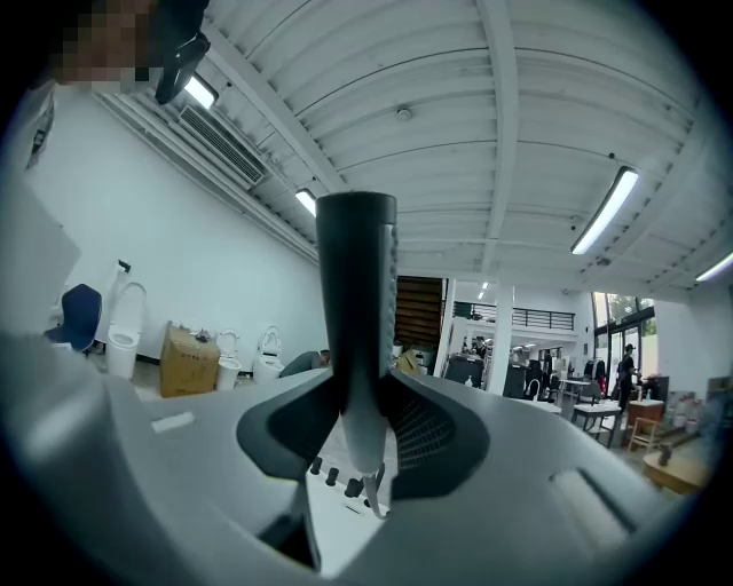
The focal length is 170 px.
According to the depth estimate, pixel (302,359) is 2.40 metres from the camera.
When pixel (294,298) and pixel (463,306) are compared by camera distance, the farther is pixel (463,306).
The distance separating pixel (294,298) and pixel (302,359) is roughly 1.46 metres.
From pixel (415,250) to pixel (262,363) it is 3.30 metres.
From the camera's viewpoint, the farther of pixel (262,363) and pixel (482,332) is pixel (482,332).
